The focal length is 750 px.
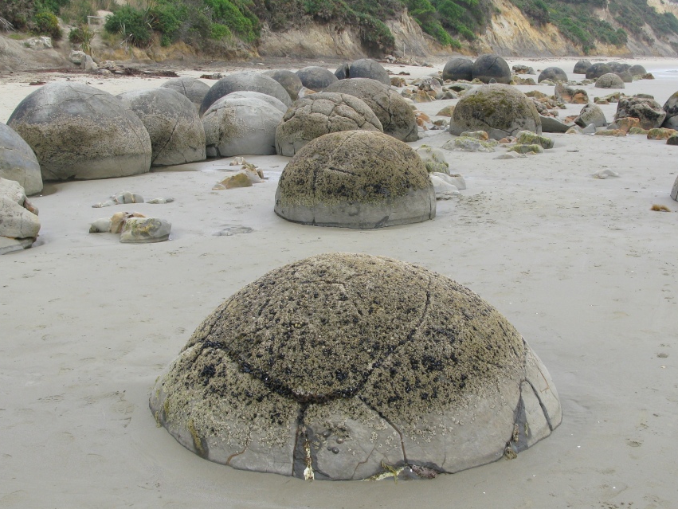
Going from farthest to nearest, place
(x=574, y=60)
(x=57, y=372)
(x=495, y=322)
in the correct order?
(x=574, y=60) > (x=57, y=372) > (x=495, y=322)

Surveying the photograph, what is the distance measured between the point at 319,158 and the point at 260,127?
4.17 m

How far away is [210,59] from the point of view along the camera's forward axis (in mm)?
26170

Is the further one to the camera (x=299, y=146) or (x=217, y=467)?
(x=299, y=146)

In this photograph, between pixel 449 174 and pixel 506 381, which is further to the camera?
pixel 449 174

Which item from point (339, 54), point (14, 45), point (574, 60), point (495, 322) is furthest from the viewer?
point (574, 60)

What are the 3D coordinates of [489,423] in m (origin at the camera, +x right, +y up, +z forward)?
(0.58, -0.65, 2.89)

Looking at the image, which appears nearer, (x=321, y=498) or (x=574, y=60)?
(x=321, y=498)

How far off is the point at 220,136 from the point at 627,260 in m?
6.65

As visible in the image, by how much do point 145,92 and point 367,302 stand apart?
7891 mm

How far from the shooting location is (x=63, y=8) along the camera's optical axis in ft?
78.6

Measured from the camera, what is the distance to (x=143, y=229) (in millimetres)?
6194

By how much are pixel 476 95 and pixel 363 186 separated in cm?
706

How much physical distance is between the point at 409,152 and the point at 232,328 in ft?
14.1

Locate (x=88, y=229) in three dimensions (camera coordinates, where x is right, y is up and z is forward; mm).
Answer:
(-2167, 224, 6617)

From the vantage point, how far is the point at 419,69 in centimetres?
3248

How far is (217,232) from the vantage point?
6.56 m

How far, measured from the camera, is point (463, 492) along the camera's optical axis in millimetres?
2704

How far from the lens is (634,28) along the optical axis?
245 ft

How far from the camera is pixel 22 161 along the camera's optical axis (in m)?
7.91

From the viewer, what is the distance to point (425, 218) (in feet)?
22.8

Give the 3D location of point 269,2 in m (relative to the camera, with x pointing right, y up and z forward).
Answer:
(-2.93, 10.66, 31.69)

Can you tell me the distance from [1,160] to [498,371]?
637cm
